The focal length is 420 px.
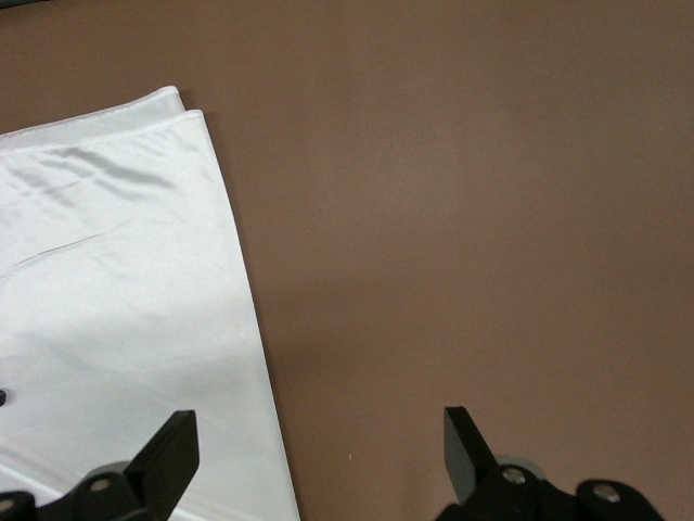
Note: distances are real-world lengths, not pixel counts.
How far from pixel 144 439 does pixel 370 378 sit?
0.345 m

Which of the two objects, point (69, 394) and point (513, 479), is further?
point (69, 394)

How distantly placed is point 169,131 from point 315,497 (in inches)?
22.36

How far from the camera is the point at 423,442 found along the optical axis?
61.5 centimetres

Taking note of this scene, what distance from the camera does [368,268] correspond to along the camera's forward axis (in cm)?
59.3

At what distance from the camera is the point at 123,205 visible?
1.920ft

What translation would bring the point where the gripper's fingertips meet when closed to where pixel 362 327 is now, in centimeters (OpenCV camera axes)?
(3.0, 3.3, 43.7)

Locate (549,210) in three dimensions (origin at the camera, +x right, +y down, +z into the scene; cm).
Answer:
(27.9, -7.3, 58.4)

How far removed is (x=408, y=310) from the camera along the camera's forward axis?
598 millimetres

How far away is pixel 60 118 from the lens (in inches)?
22.67

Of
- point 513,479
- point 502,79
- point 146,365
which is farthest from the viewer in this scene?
point 146,365

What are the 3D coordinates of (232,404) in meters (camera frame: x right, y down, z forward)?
(-0.170, 0.207, 0.609)

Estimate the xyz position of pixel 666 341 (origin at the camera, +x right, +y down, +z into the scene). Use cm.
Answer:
(45.7, 11.4, 59.9)

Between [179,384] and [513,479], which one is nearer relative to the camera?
[513,479]

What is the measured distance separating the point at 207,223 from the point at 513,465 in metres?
0.544

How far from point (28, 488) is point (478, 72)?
2.910 ft

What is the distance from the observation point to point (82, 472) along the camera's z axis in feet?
2.033

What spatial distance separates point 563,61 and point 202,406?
702 millimetres

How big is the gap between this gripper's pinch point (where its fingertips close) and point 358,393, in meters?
0.465

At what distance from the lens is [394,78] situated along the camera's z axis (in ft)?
1.870

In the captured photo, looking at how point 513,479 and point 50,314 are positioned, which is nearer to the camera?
point 513,479

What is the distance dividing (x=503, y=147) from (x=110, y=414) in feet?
2.241

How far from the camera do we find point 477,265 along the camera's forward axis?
0.592 metres

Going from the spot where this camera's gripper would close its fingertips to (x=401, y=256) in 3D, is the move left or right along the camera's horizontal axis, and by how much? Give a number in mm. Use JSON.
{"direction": "right", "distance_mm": 84}

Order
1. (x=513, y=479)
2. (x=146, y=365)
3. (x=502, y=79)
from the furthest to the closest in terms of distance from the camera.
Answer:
1. (x=146, y=365)
2. (x=502, y=79)
3. (x=513, y=479)

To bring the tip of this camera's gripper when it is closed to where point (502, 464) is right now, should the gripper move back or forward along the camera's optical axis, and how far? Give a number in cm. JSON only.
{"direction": "back", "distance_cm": 4.8}

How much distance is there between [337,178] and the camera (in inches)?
22.93
